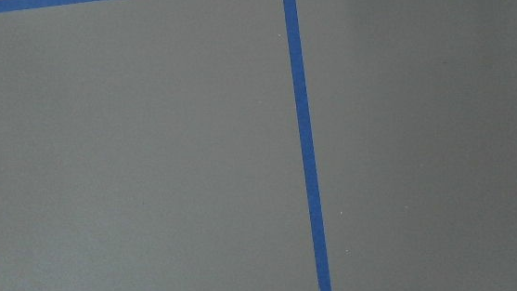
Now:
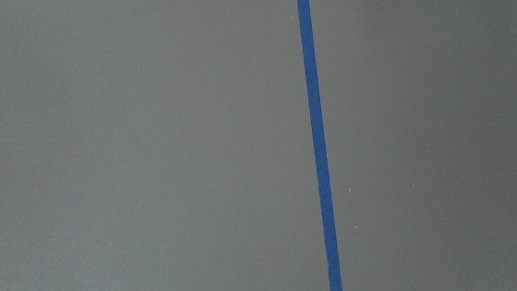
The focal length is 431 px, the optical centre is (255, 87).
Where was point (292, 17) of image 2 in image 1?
[281, 34]
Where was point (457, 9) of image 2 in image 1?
[450, 24]
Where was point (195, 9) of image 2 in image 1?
[178, 27]
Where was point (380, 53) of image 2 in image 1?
[371, 70]
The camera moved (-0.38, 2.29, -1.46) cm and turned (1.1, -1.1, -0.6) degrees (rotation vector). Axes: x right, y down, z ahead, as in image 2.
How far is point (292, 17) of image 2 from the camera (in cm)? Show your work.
In image 1: (281, 34)
Lens distortion: small
Without the rotation = (281, 34) rotated by (-1.1, 1.1, 0.6) degrees = (290, 43)
Shift in y = 43 - 17 = 26 px
Pixels from centre = 43 - 87 = -44 px
Depth = (focal length × move down - pixels from centre × move ahead) / shift = (431 × 2.29 - (-44) × (-1.46)) / 26 = (986.99 - 64.24) / 26 = 922.75 / 26 = 35.5 cm
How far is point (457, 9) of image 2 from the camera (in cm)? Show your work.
In image 1: (450, 24)
Lens distortion: small
Without the rotation = (450, 24) rotated by (-1.1, 1.1, 0.6) degrees = (460, 34)
Shift in y = 34 - 9 = 25 px
Pixels from centre = 34 - 87 = -53 px
Depth = (focal length × move down - pixels from centre × move ahead) / shift = (431 × 2.29 - (-53) × (-1.46)) / 25 = (986.99 - 77.38) / 25 = 909.61 / 25 = 36.4 cm
